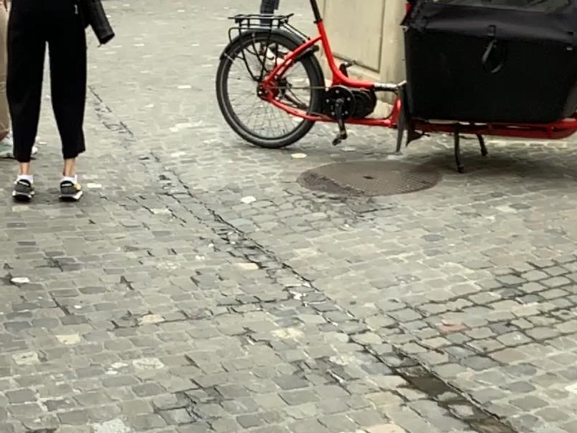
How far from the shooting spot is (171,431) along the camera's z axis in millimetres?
3135

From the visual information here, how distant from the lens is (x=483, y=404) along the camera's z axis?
3.40m

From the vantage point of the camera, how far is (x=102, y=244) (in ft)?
15.7

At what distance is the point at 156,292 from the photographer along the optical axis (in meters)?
4.25

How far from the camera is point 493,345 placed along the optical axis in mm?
3820

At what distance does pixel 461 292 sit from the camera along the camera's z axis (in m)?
4.29

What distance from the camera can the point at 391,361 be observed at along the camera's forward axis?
3.68 metres
